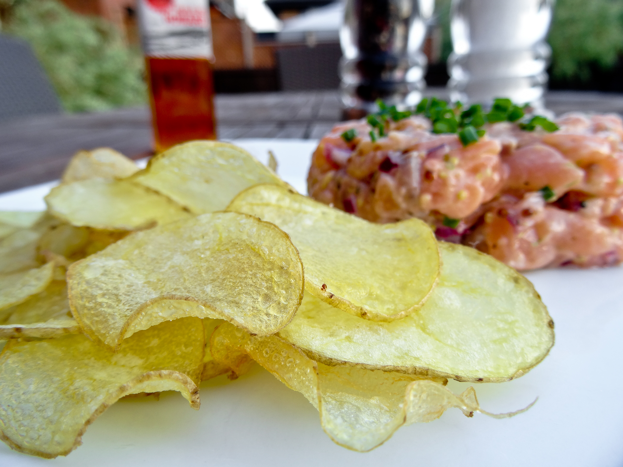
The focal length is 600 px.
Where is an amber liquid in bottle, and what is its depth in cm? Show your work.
Location: (181, 100)
Endpoints: (176, 58), (184, 141)
Size in pixels = √((184 − 176)² + (141 − 58)²) = 83 px
Real size ≈ 4.2 cm
Depth = focal length × real size ÷ size in pixels = 600 × 4.2 ÷ 83 = 30.4 cm
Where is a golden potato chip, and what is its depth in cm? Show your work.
Location: (348, 390)
Endpoints: (210, 347), (524, 410)
Size in pixels = √((524 − 210)² + (410 − 347)²) = 320 px
Real size ≈ 7.3 cm
Depth = focal length × real size ÷ size in pixels = 600 × 7.3 ÷ 320 = 13.7 cm
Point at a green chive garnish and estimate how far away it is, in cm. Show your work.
Location: (539, 123)
Endpoints: (519, 124), (557, 125)
Size in pixels = √((557 − 519)² + (125 − 124)²) = 38 px
Real size ≈ 1.2 cm
Depth = focal length × real size ÷ size in pixels = 600 × 1.2 ÷ 38 = 18.9 cm
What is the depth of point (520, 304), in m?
0.15
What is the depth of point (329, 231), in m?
0.16
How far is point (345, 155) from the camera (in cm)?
20.5
